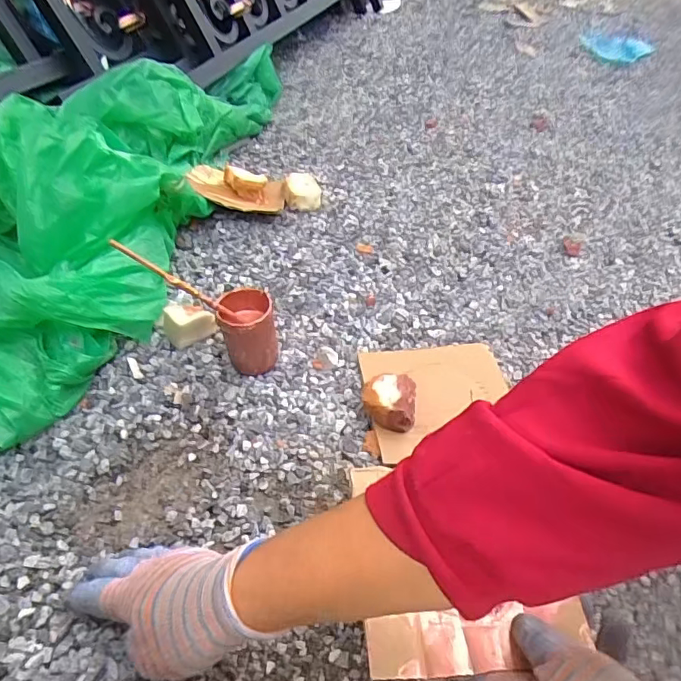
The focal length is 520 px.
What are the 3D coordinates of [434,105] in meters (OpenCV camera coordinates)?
(0.196, -0.492, 1.088)

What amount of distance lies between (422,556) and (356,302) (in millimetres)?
423

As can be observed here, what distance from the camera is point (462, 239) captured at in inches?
29.59

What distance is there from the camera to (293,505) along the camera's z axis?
0.472 metres

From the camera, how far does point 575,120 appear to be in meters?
1.142

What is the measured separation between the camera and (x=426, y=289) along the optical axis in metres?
0.671

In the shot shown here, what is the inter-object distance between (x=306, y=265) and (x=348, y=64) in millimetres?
753

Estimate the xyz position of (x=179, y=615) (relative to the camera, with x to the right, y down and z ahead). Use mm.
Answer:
(-92, 157, 298)

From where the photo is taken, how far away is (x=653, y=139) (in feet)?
3.639

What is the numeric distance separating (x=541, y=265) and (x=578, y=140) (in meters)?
0.497

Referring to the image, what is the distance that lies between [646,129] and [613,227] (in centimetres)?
48.7

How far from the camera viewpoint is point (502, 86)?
3.936 ft

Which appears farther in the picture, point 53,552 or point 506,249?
point 506,249

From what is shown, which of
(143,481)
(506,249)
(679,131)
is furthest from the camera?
(679,131)

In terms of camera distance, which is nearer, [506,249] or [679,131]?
[506,249]

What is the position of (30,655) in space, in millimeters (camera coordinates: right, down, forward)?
(-210, 213, 352)

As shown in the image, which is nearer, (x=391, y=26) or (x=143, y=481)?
(x=143, y=481)

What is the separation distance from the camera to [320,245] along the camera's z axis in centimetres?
71.1

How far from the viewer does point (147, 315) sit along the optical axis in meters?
0.549

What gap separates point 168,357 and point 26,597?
0.824ft

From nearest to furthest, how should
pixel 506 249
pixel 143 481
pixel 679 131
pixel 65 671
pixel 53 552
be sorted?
pixel 65 671, pixel 53 552, pixel 143 481, pixel 506 249, pixel 679 131

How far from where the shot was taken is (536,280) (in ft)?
2.326

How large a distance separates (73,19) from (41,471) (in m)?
0.679
